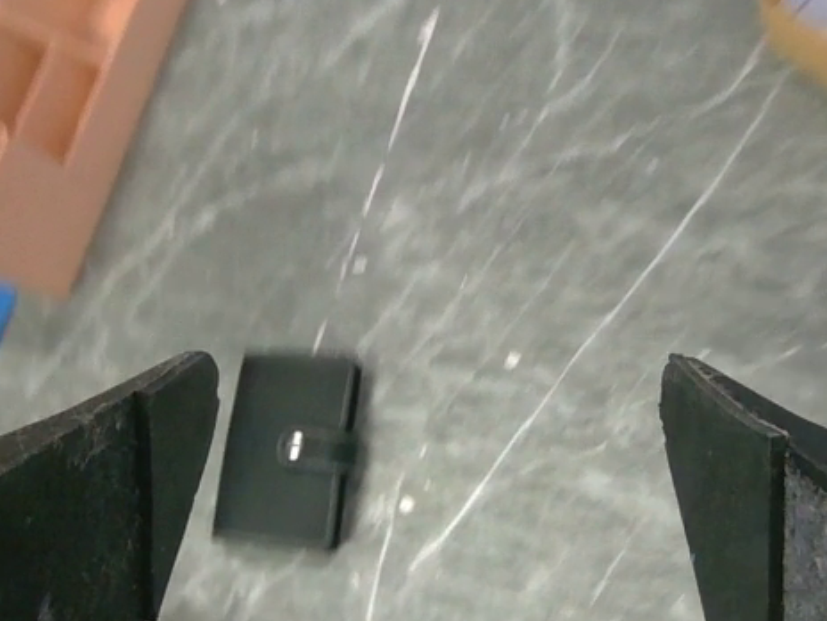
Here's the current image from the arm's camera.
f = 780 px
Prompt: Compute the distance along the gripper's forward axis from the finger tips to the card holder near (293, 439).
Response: 11.7 centimeters.

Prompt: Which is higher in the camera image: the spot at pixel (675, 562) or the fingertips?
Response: The fingertips.

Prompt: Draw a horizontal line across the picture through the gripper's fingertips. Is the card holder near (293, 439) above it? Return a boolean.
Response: False.

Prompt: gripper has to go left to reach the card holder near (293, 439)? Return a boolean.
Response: True

